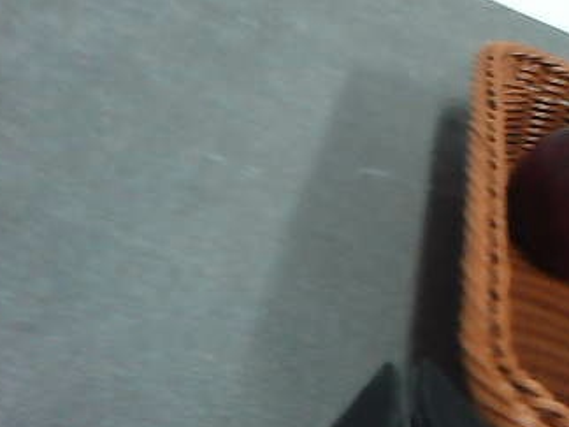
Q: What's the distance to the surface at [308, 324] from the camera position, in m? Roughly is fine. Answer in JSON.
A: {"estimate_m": 0.30}
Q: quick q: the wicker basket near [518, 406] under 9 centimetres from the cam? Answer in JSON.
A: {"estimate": false}
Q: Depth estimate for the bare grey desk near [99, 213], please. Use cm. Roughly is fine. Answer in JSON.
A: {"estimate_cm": 32}
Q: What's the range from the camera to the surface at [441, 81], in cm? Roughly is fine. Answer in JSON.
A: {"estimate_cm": 52}
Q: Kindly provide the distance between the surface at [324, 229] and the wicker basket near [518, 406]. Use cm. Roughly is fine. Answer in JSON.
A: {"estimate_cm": 15}
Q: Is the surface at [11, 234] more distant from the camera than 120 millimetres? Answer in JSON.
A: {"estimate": true}
